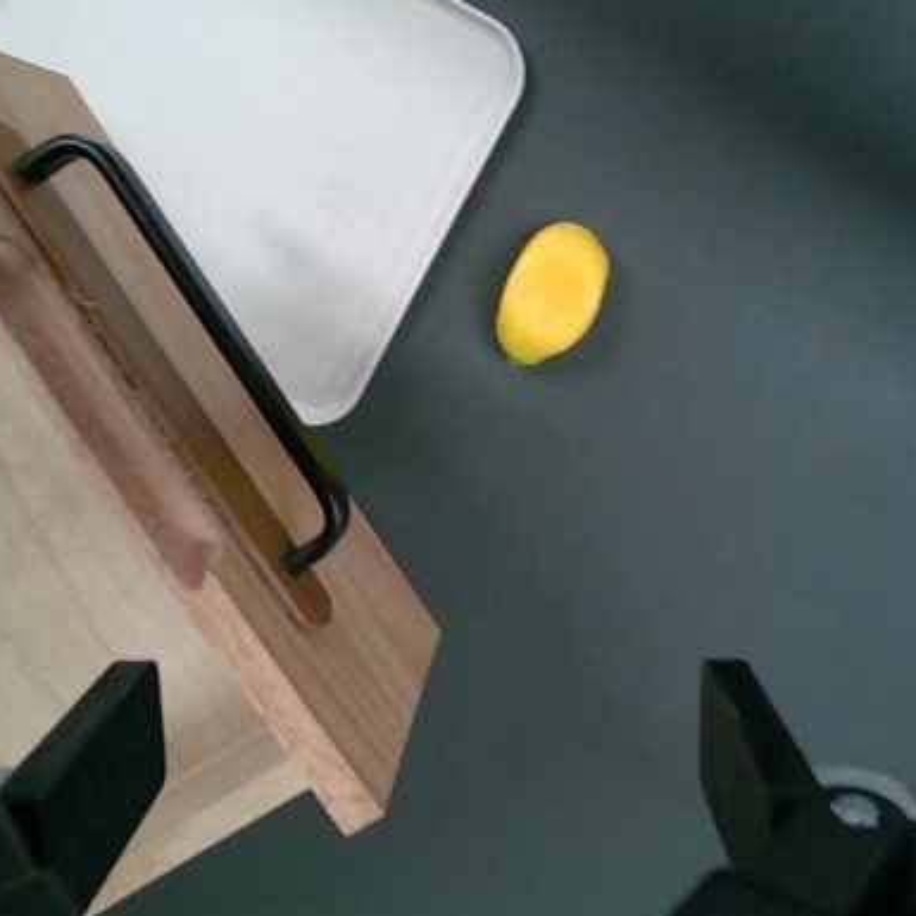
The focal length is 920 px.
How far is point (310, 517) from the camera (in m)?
0.347
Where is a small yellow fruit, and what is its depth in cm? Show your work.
Location: (553, 296)
Edge pixels: (529, 366), (576, 224)
Size in pixels = √((576 − 529)² + (366 − 224)²) = 150 px
Physical size ≈ 8.5 cm
Depth = focal length × physical size ÷ size in pixels = 920 × 8.5 ÷ 150 = 52.1 cm
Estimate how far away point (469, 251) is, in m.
0.554
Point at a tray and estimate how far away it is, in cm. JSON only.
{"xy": [255, 103], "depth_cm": 55.2}
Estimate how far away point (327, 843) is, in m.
0.625
